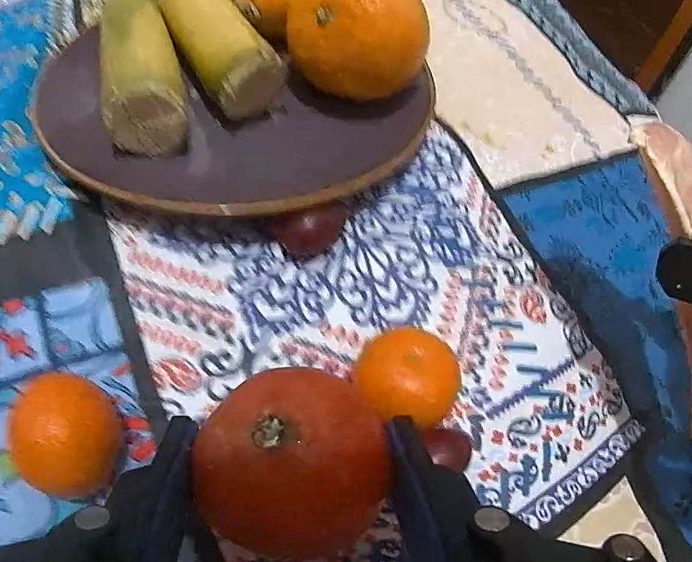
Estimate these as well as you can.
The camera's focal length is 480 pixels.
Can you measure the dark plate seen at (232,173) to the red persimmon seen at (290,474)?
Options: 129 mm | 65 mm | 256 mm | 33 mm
129 mm
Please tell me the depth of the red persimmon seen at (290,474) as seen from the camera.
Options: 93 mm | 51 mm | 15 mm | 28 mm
93 mm
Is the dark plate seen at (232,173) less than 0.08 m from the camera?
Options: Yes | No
No
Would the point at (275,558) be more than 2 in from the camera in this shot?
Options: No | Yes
Yes
